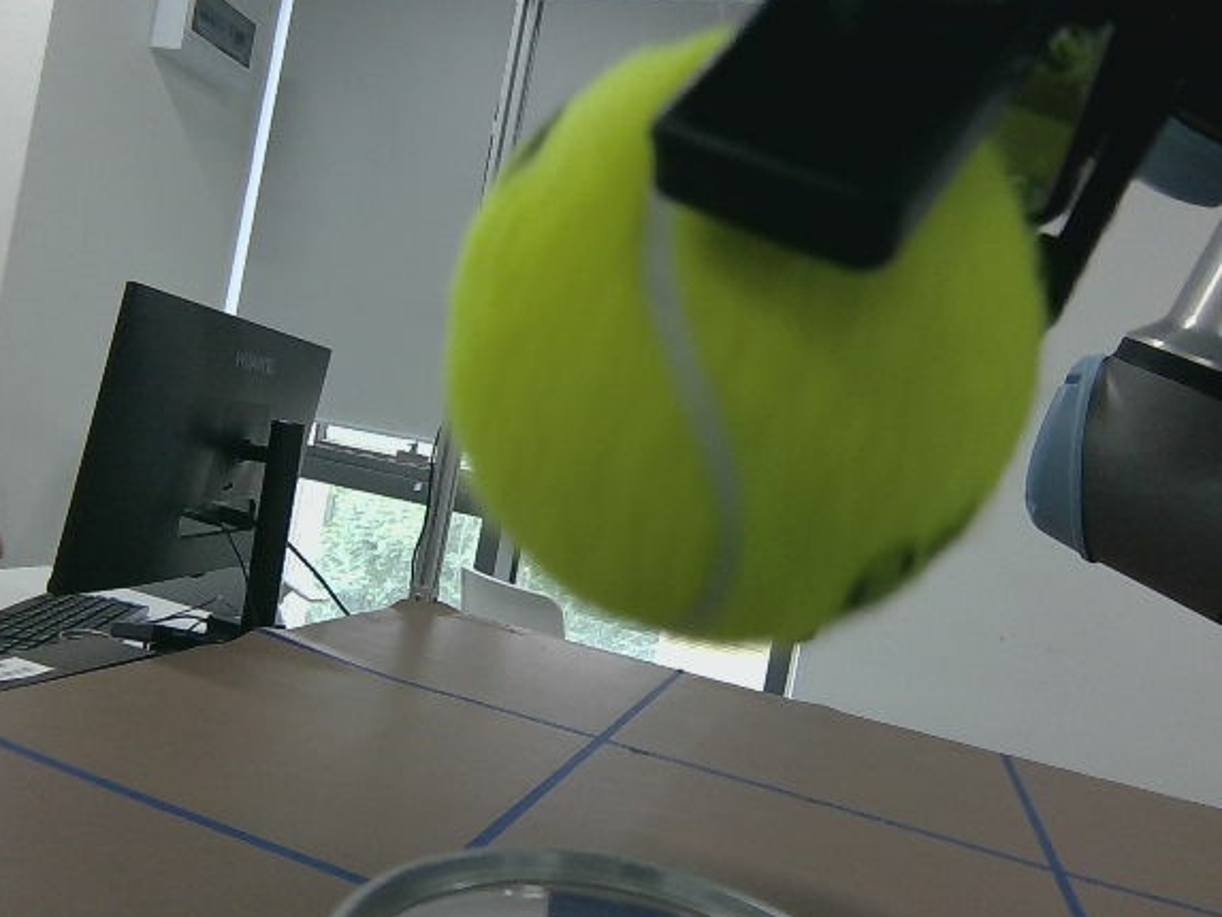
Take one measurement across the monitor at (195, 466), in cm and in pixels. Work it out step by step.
Physical size ~ 31.3 cm
Edges: (167, 578), (235, 316)
Apparent size = sqrt((235 - 167)**2 + (578 - 316)**2) = 271 px
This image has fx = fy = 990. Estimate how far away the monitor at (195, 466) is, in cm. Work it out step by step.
Distance from the camera = focal length * physical size / apparent size = 990 * 31.3 / 271 = 114.3 cm
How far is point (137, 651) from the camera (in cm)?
105.6
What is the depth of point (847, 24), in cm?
8.5
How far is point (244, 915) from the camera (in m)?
0.51
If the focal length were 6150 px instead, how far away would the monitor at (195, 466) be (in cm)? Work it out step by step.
Distance from the camera = focal length * physical size / apparent size = 6150 * 31.3 / 271 = 710.3 cm
